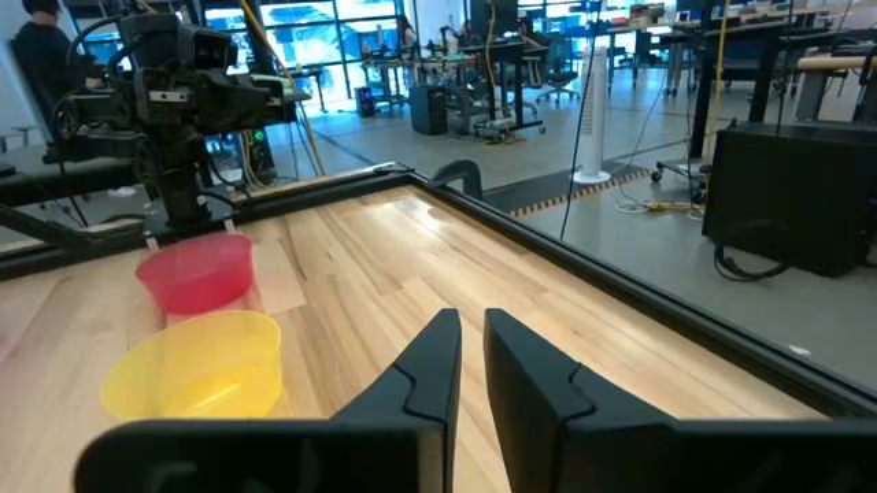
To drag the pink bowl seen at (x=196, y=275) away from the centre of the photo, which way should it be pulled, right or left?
left
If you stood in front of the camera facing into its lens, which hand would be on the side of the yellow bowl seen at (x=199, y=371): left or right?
right
